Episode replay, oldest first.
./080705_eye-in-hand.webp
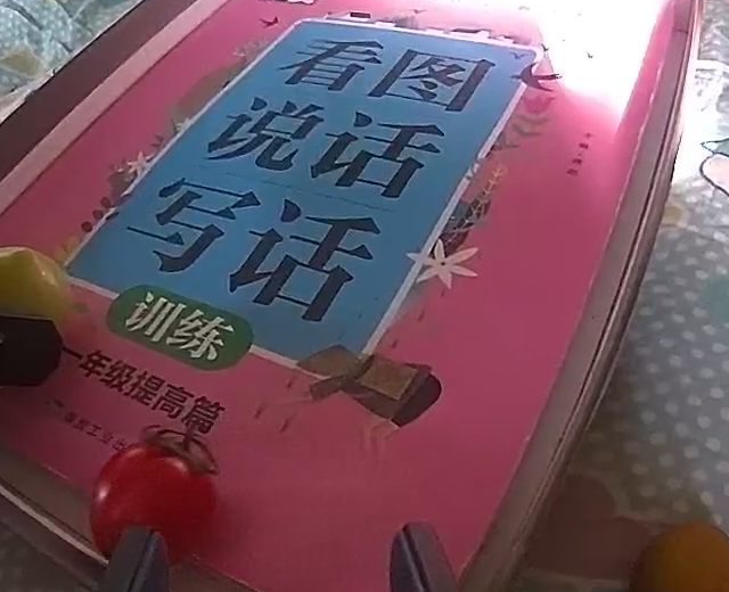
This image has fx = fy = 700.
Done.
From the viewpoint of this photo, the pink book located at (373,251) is 201 mm away.
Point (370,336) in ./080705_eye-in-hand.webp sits 183 mm from the camera.
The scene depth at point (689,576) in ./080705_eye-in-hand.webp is 124 mm.
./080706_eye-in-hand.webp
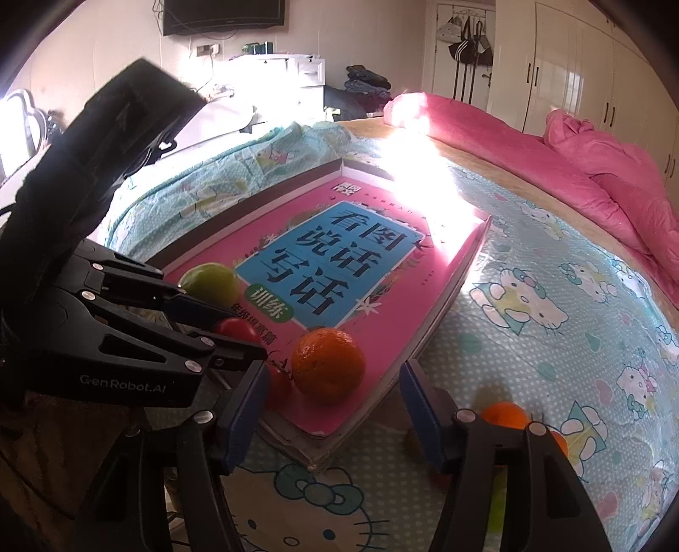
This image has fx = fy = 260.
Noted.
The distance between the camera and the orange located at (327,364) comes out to 132 mm.
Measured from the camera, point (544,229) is 316 mm away.
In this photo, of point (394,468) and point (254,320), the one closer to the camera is point (394,468).
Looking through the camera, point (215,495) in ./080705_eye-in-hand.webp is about 148 mm away.
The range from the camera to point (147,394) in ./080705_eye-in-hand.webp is 181 mm.
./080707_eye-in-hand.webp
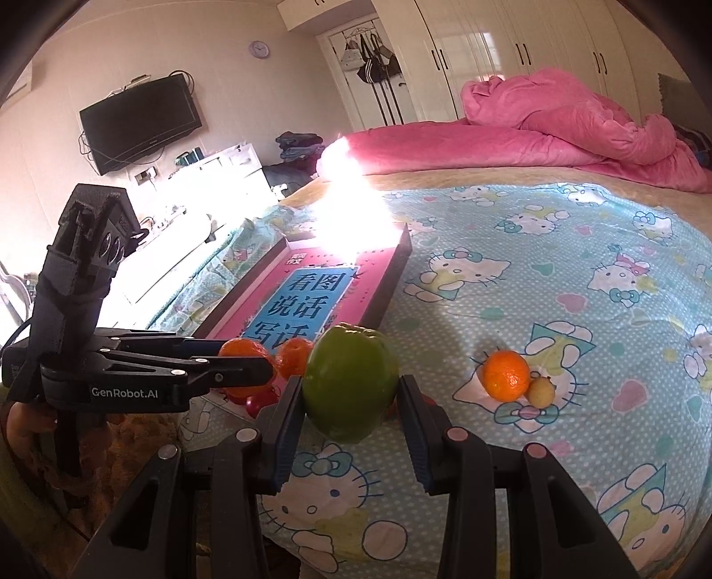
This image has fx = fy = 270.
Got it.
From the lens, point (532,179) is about 446 mm away.
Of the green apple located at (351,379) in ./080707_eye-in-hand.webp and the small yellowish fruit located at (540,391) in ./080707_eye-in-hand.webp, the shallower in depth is the green apple.
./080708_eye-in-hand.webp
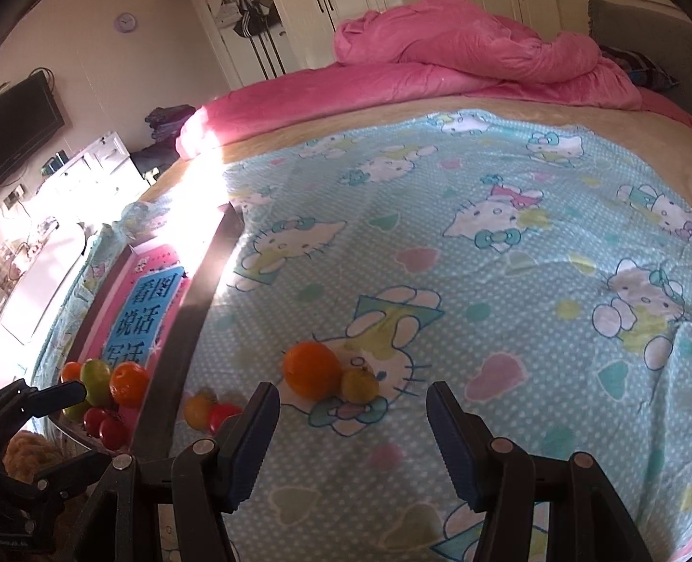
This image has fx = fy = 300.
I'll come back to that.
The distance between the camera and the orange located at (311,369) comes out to 167 mm.
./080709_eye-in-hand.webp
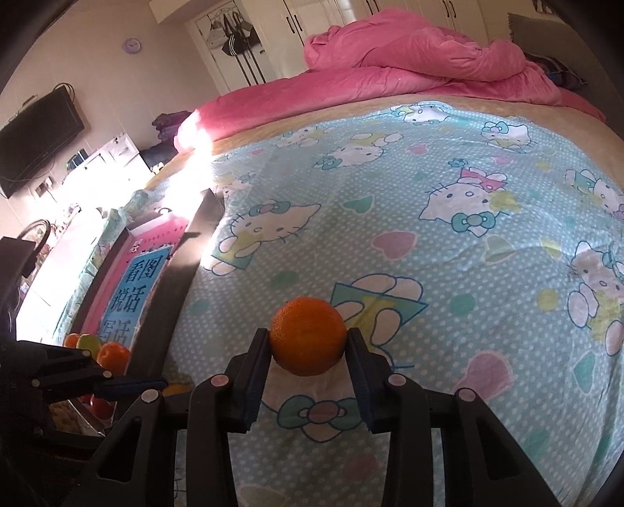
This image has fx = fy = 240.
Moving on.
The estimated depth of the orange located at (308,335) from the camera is 101 mm.
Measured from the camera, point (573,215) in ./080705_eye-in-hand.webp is 199 mm away.
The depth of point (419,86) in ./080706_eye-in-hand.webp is 2306 mm.
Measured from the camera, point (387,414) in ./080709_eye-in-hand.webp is 65 mm away.
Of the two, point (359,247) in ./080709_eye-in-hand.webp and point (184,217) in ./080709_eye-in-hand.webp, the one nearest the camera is point (359,247) in ./080709_eye-in-hand.webp.
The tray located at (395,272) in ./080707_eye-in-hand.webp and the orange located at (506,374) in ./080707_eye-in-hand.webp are 179 mm apart.
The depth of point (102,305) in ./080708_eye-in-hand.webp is 320 mm.
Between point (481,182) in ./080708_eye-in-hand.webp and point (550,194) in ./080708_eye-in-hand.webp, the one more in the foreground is point (550,194) in ./080708_eye-in-hand.webp.
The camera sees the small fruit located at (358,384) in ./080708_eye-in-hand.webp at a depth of 165 mm.
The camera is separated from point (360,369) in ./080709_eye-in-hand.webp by 86 mm.
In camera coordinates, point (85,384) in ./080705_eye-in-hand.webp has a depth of 187 mm.
